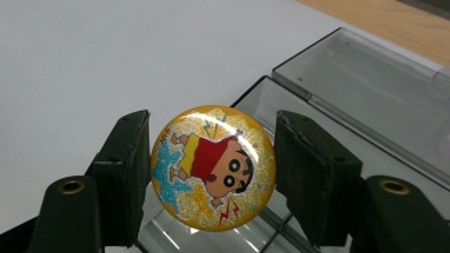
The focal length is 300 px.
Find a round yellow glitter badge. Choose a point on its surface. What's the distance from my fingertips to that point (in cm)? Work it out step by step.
Where the fingertips would meet: at (209, 132), depth ≈ 11.2 cm
Round yellow glitter badge: at (211, 162), depth ≈ 9.0 cm
Forward = object depth - fingertip depth = 9.0 - 11.2 = -2.2 cm
Right of the fingertips ≈ -0.1 cm
Down from the fingertips ≈ 0.8 cm
Total distance = sqrt(forward^2 + right^2 + down^2) = sqrt((-2.2)^2 + (-0.1)^2 + 0.8^2) = 2.3 cm
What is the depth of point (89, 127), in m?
0.227
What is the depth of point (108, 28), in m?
0.293
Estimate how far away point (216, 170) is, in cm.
9.0
